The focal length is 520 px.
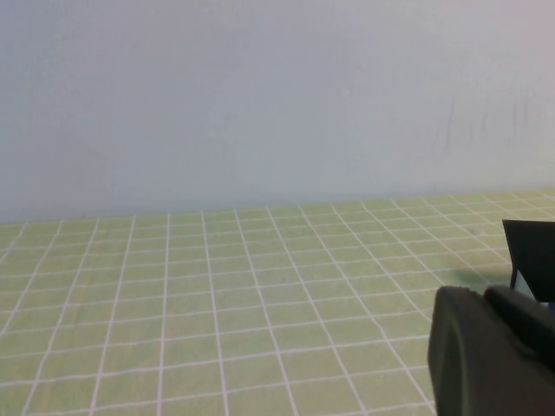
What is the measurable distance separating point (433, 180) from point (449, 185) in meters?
0.030

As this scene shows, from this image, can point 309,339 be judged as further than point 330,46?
No

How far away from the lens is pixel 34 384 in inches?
17.55

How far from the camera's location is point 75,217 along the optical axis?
0.761m

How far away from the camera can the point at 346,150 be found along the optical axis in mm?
777

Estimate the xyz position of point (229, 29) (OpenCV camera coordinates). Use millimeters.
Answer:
(-57, -240, 679)

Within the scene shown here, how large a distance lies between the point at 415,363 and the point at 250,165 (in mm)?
396

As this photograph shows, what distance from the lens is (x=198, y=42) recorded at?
0.679 meters

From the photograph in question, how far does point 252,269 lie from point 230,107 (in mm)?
237

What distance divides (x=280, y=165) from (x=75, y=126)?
0.285 metres

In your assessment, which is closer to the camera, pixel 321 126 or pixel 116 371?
pixel 116 371

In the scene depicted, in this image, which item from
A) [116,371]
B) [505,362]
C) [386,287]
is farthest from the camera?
[386,287]

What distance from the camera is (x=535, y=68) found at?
77.9cm

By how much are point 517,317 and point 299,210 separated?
27.72 inches

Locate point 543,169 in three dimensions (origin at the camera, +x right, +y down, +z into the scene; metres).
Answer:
(0.434, -0.074, 0.851)

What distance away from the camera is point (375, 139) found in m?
0.779

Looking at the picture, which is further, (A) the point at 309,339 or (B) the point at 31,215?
(B) the point at 31,215

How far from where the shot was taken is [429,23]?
72.3 centimetres

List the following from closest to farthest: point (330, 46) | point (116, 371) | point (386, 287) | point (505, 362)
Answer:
point (505, 362) < point (116, 371) < point (386, 287) < point (330, 46)

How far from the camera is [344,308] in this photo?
21.31 inches

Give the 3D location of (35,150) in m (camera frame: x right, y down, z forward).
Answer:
(-0.314, -0.086, 0.698)

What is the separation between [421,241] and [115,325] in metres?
0.392

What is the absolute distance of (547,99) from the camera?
0.803 meters
